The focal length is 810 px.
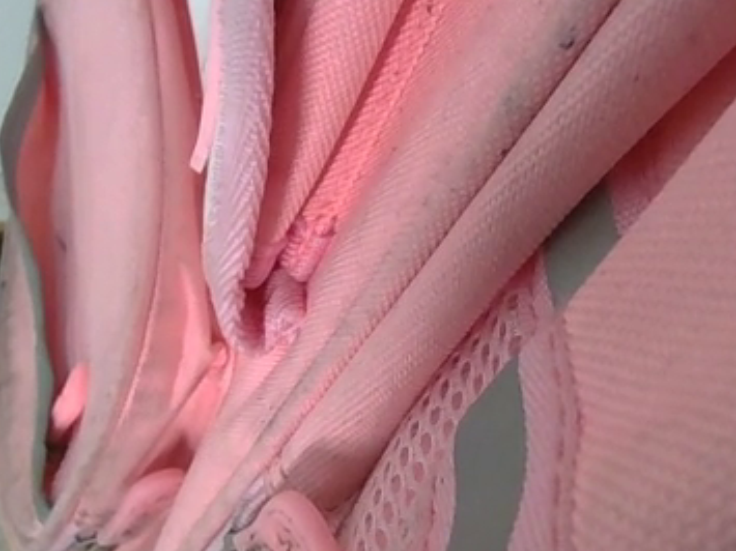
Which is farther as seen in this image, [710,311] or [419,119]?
[419,119]

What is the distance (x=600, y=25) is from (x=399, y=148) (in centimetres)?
4.5

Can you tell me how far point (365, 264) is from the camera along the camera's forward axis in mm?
133

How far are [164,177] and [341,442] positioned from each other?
105mm

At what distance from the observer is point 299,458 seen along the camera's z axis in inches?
5.68

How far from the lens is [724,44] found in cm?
8.4

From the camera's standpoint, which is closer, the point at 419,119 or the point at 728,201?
the point at 728,201

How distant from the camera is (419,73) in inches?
5.37

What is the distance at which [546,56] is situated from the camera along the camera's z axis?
100 millimetres

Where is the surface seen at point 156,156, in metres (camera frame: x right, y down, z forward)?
(-0.055, -0.030, 0.216)

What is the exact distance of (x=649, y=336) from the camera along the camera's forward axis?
59 millimetres

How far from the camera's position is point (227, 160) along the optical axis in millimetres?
155

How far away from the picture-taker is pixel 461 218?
0.114 m

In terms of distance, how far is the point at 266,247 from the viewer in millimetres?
158

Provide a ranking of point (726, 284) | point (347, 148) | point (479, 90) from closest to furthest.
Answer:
point (726, 284) < point (479, 90) < point (347, 148)

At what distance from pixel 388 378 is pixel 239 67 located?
65 mm

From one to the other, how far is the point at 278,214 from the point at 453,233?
0.050 m

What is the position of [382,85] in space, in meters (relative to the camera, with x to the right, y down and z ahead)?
(0.003, -0.033, 0.145)

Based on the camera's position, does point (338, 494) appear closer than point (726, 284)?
No

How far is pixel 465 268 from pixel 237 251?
2.31 inches

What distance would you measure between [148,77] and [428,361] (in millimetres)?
132

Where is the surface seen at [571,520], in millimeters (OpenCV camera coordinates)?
(14, 17, 54)

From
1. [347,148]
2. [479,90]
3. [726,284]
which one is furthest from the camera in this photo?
[347,148]
